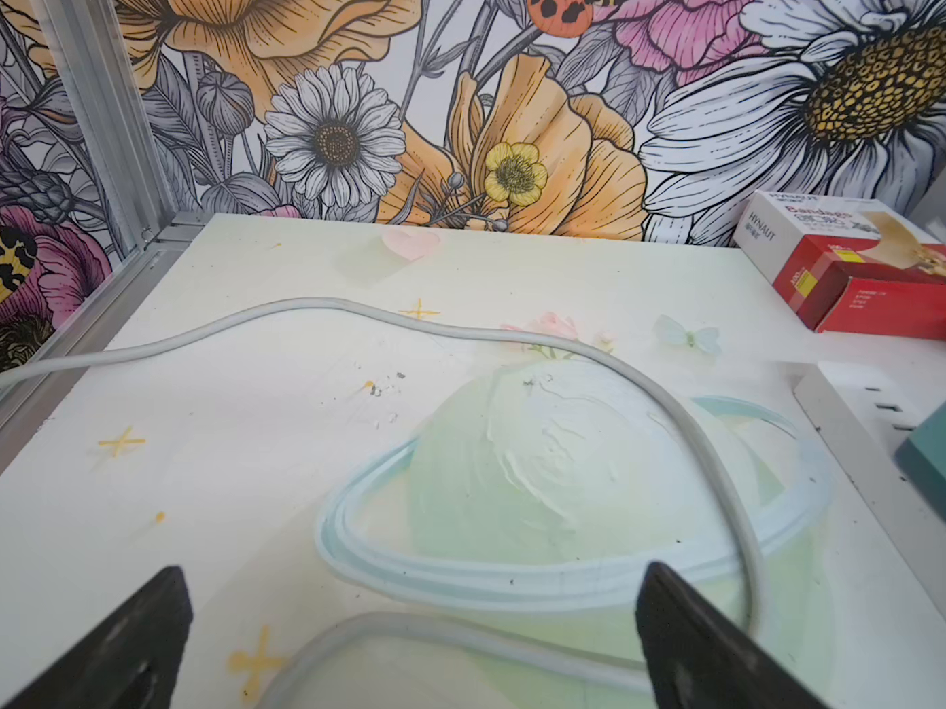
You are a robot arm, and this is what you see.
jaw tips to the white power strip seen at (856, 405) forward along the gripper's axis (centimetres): 15
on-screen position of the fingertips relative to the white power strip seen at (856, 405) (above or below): below
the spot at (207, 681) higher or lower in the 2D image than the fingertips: lower
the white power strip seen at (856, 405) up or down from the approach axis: down
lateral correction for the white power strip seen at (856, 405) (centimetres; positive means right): +24
